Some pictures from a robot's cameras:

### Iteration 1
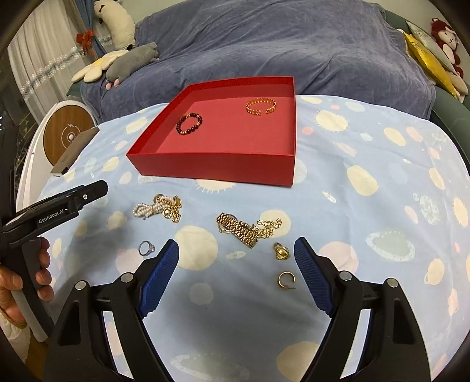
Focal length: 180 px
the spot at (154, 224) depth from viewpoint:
8.4 in.

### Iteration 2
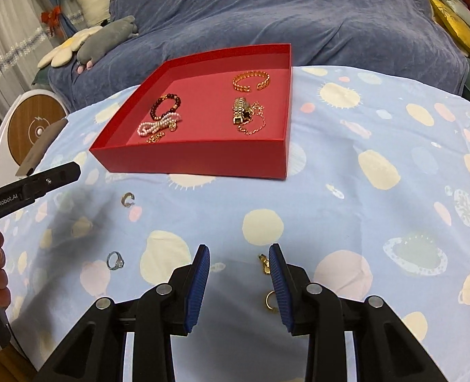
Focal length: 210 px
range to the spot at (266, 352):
4.6 in.
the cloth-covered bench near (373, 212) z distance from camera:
6.1 in.
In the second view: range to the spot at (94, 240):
7.8 in.
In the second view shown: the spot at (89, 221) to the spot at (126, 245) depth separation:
1.1 in.
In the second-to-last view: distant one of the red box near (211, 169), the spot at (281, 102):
The spot at (281, 102).
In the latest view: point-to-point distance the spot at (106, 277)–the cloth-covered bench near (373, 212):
10.4 in.
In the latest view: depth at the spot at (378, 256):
5.3 in.
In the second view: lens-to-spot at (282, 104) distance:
10.0 in.
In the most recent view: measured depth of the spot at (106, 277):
6.7 in.
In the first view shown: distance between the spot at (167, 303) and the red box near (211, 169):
6.4 in.
